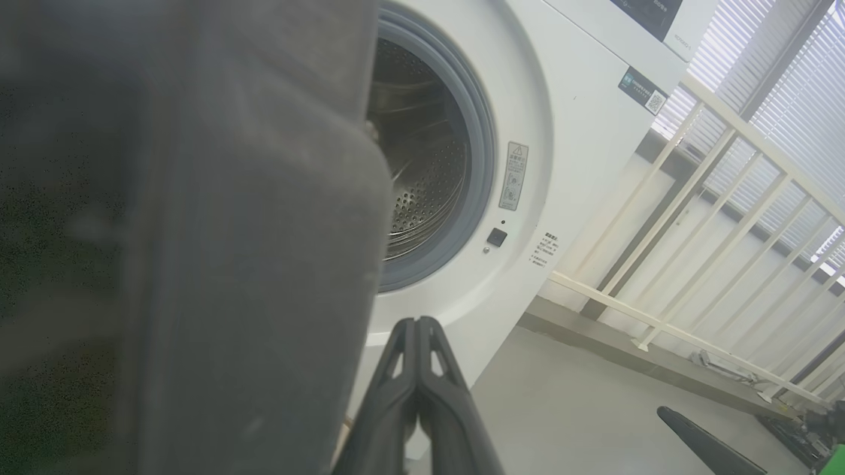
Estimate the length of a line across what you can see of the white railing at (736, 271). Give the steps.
Physical span ≈ 71.6 cm
Endpoints: (684, 340), (809, 178)
Apparent span = sqrt((809 - 684)^2 + (340 - 178)^2) = 205 px
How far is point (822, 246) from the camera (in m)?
1.315
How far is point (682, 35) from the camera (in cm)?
39.5
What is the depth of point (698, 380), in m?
1.457
